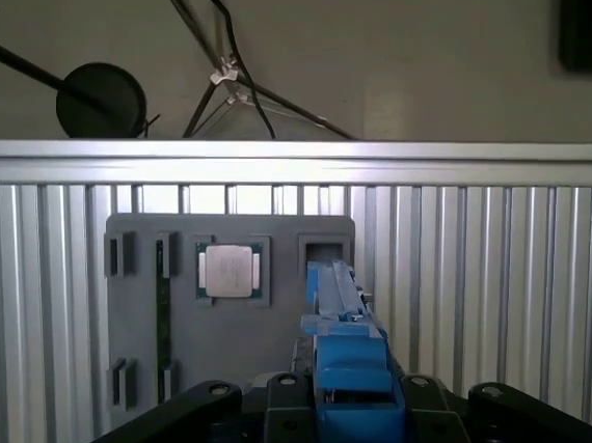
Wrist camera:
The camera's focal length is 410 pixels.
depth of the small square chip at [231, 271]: 335 millimetres
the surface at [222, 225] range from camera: 348 millimetres
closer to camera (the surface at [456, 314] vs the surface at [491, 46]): the surface at [456, 314]
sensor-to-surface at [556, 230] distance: 361 millimetres
